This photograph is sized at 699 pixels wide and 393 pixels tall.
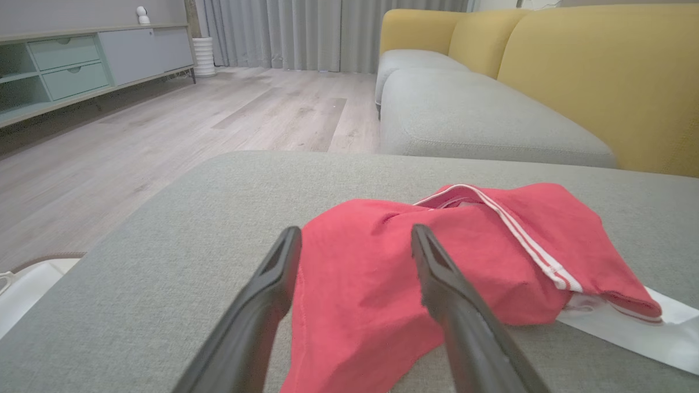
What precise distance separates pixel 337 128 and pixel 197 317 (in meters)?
1.67

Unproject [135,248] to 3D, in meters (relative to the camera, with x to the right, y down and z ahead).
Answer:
(-0.224, 0.055, 0.291)

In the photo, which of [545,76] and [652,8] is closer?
[652,8]

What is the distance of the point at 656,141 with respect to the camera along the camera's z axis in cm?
62.2

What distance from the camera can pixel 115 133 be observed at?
1.63 meters

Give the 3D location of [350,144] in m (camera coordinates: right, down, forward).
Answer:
(0.005, -0.290, 1.582)

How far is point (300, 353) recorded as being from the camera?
18.3 centimetres

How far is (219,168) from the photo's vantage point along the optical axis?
456mm

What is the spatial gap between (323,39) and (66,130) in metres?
2.80

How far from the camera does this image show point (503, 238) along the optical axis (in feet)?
0.70

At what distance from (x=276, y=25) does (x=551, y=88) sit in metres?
3.42

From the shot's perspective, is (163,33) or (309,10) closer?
(163,33)

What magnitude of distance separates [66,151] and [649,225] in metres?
2.11

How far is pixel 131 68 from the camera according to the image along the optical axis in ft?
6.73

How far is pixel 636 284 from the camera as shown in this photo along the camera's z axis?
0.18 m

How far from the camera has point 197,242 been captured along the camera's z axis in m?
0.29

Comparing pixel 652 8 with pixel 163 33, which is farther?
pixel 163 33
